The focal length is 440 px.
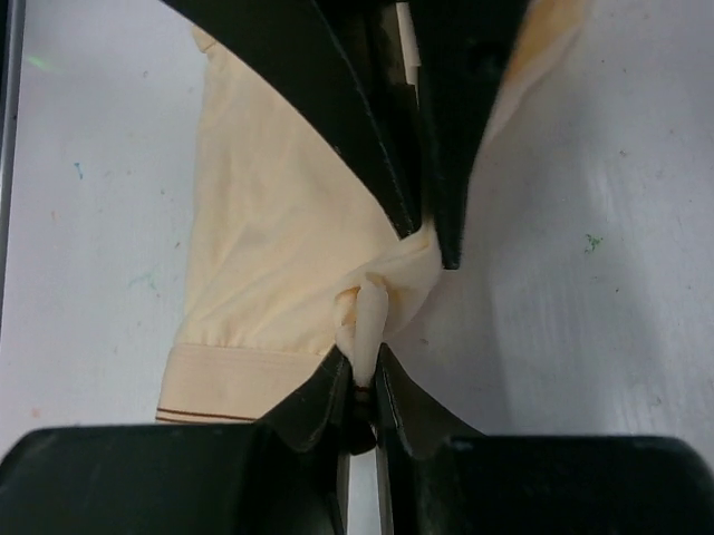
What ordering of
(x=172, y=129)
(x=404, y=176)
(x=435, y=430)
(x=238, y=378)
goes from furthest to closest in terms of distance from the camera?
(x=172, y=129) > (x=238, y=378) > (x=404, y=176) > (x=435, y=430)

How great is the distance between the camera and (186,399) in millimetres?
192

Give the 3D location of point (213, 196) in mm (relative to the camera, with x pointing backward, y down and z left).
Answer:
(-222, -40, 77)

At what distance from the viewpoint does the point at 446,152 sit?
9.4cm

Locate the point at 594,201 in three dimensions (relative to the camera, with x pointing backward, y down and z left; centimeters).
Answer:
(-15.3, -2.6, -8.0)

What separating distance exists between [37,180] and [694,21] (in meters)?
0.390

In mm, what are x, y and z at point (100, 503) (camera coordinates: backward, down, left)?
(-30, 16, 19)

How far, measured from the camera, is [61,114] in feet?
1.036

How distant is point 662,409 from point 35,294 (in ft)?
1.171

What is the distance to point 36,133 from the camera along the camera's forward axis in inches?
12.90

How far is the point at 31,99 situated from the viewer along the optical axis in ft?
1.113

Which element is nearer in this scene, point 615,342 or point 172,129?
point 615,342

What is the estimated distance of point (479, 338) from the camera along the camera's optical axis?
16.3cm

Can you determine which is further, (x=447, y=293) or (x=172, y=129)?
(x=172, y=129)

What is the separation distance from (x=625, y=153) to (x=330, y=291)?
4.67 inches

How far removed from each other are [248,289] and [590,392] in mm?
141

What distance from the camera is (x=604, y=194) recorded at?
151 mm

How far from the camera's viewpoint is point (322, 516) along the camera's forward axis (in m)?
0.069

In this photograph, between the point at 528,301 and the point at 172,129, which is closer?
the point at 528,301

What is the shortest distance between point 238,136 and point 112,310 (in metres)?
0.129

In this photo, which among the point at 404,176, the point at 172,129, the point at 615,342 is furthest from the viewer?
the point at 172,129

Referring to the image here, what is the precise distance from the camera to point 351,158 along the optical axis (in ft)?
0.320

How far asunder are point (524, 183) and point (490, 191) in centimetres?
1.3
